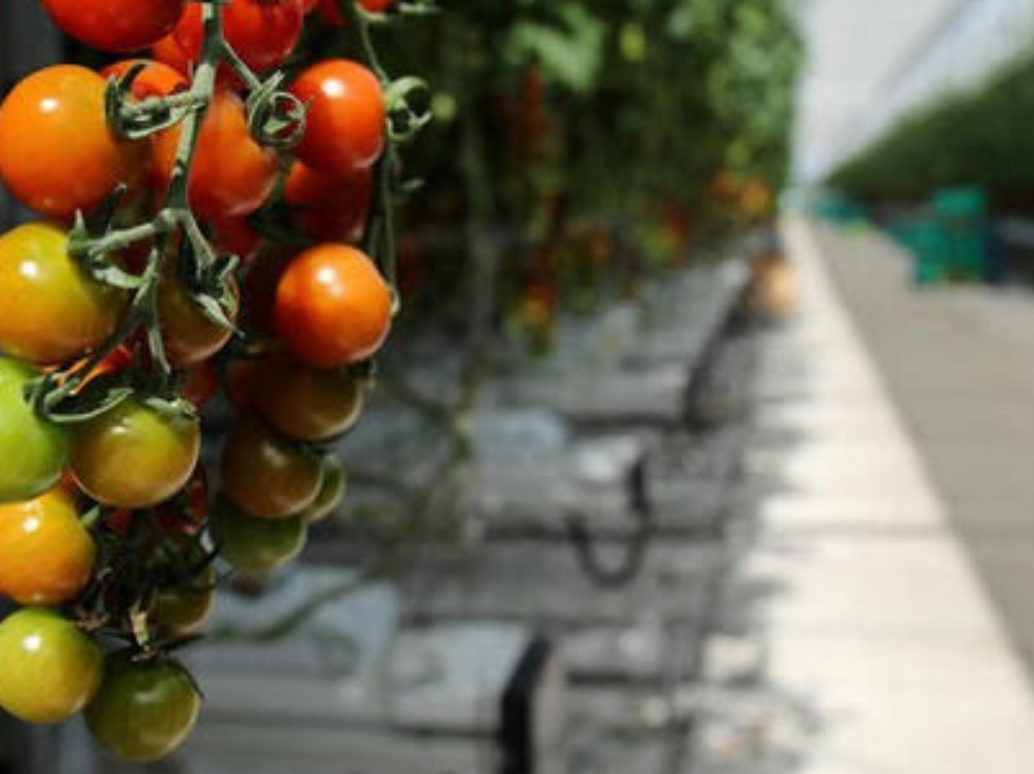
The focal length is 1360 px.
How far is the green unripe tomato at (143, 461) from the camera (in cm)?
29.6
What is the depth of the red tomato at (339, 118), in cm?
33.0
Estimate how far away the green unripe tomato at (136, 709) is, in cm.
33.7
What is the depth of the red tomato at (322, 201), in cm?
37.2
